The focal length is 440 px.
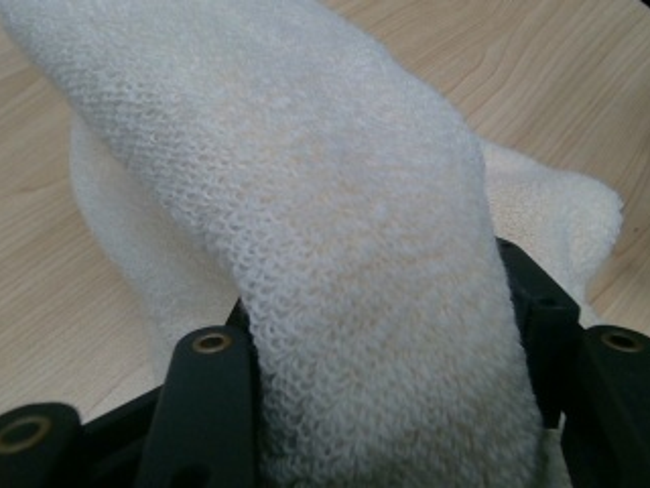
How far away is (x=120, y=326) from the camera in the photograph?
0.190 metres

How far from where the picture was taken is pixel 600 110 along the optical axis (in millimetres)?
259

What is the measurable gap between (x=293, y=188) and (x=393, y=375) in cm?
3.6

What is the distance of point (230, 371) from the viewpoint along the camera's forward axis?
66 mm

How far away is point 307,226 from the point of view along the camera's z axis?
0.077 m

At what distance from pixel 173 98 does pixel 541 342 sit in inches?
3.20

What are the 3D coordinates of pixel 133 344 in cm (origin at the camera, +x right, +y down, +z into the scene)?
(-8.0, 4.2, 18.8)

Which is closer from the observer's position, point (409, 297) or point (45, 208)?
point (409, 297)

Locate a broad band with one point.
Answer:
(360, 255)

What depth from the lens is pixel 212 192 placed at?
81mm

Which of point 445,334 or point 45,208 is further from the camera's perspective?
point 45,208

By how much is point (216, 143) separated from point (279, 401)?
0.047m

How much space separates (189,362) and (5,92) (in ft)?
0.727

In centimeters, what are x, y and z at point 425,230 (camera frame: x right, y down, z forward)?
(1.8, -0.2, 7.8)

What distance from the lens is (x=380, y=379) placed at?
0.226 ft

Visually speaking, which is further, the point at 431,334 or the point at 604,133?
the point at 604,133

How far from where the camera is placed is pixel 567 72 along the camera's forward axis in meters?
0.266

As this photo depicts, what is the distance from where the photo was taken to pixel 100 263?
19.8cm
